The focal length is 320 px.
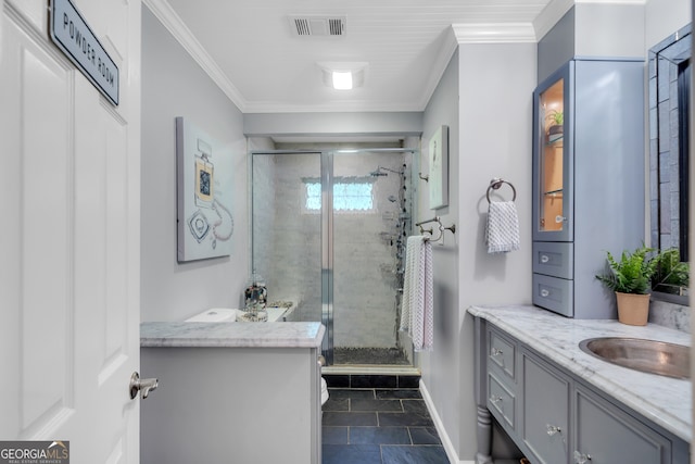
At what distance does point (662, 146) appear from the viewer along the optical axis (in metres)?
1.40

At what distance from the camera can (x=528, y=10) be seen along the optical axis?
167cm

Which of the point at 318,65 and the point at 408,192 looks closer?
the point at 318,65

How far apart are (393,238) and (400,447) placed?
165 cm

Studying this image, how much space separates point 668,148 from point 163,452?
8.07ft

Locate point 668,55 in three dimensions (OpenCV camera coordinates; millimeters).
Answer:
(1394, -764, 1399)

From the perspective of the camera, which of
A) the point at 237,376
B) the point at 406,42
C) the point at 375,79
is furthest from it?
the point at 375,79

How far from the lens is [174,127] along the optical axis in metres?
1.76

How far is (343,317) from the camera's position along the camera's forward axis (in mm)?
3072

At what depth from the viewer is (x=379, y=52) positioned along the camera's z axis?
2.05 m

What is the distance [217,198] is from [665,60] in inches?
97.6

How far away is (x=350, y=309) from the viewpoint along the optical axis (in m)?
3.07

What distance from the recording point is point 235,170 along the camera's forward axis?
2.61m

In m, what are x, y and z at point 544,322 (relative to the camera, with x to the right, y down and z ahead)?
(0.88, 0.40, 1.45)

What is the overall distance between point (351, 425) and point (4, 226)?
2361mm

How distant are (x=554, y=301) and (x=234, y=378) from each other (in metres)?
1.53

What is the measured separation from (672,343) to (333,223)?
2.36 m

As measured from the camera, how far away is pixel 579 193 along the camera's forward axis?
1.51 metres

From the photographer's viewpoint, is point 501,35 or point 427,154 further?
point 427,154

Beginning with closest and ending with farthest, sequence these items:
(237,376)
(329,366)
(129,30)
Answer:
(129,30) < (237,376) < (329,366)

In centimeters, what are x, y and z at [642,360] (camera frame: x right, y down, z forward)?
(109, 47, 119)

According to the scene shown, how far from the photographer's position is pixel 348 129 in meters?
2.88

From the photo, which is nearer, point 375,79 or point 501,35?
point 501,35
